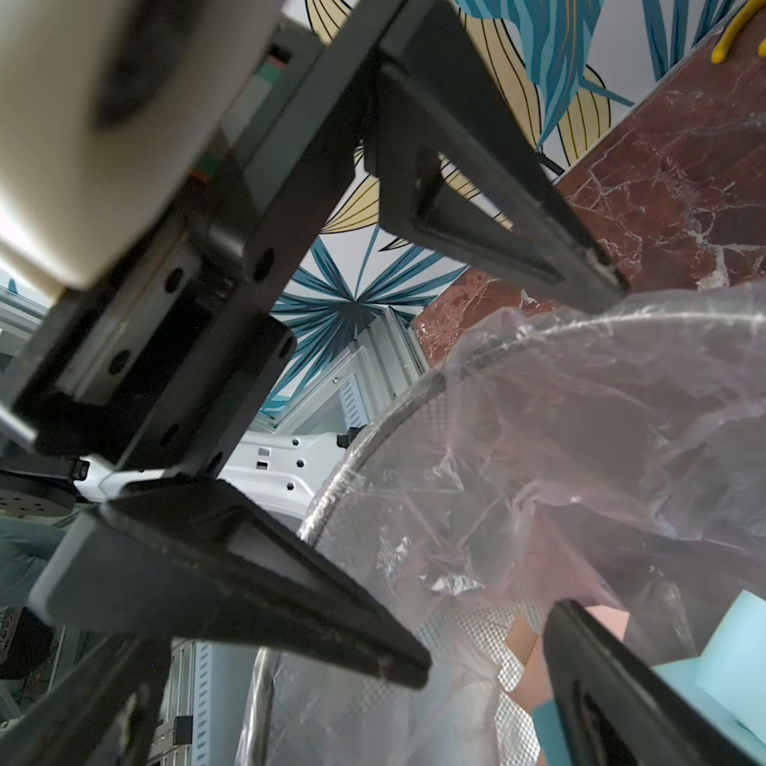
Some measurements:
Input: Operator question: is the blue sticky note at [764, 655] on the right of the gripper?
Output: Yes
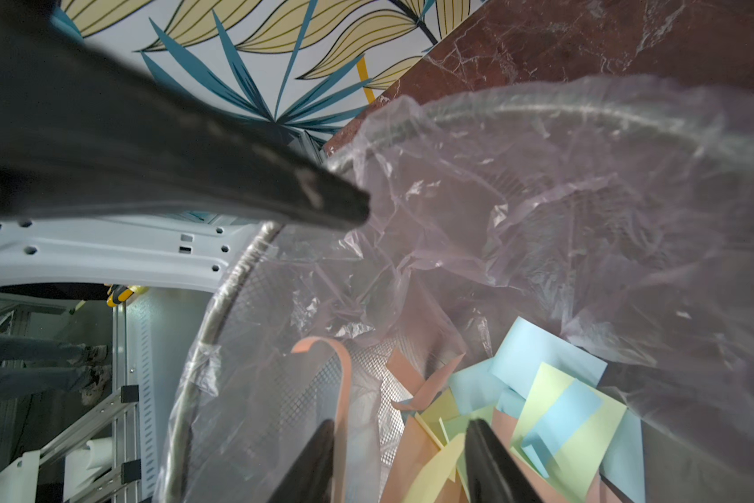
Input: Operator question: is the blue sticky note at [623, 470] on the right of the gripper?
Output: Yes
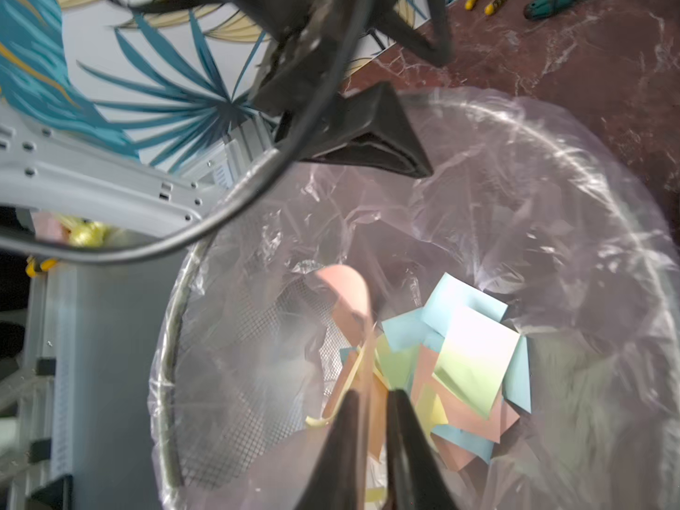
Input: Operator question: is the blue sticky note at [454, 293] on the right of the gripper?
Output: Yes
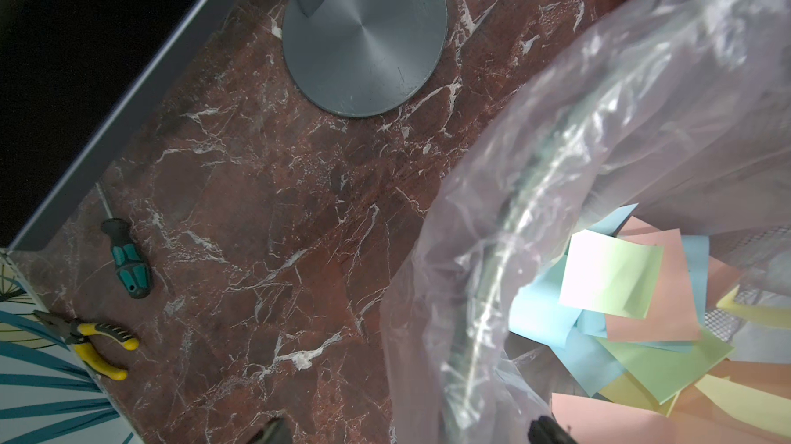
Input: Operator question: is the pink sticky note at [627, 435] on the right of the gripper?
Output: Yes
